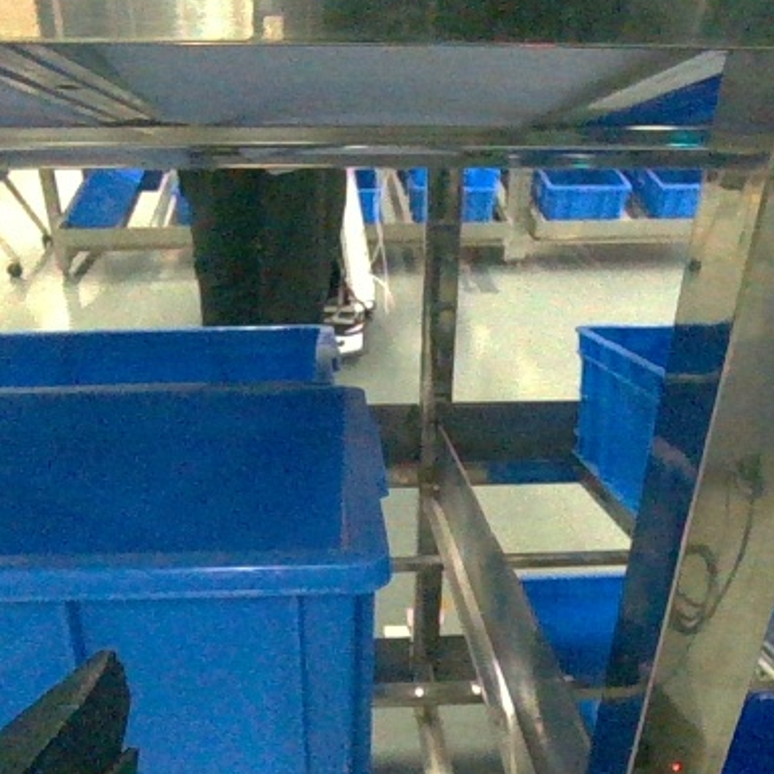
- Is the shelf post seen at (x=744, y=479) still farther away than 30cm along the line the tool tip is pointing? Reply YES or NO.
- NO
- How far do I shift left or right to line up with the shelf post seen at (x=744, y=479)?
- 9cm to the right
